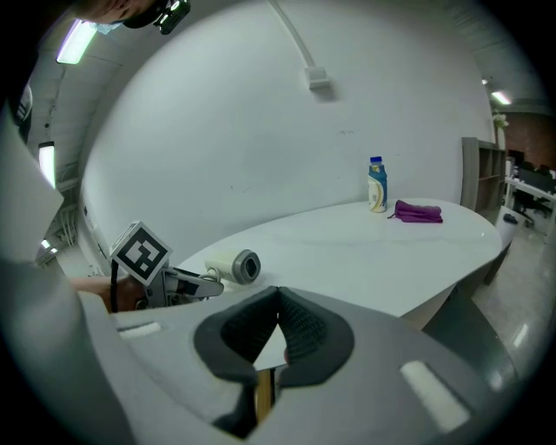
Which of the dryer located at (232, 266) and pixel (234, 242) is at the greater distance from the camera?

pixel (234, 242)

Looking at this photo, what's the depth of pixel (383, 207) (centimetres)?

40.3

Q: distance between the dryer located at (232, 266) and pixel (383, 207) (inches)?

20.3

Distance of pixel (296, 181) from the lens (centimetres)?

58.8

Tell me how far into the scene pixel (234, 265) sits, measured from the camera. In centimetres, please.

23.4

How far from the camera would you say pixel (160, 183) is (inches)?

26.1

